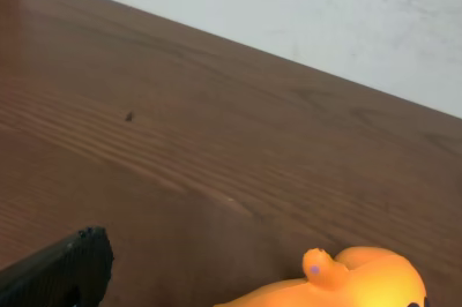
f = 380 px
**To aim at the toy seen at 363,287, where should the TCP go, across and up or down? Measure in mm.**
The planar move that aligns the end effector with the toy seen at 363,287 is 46mm right and 108mm down.

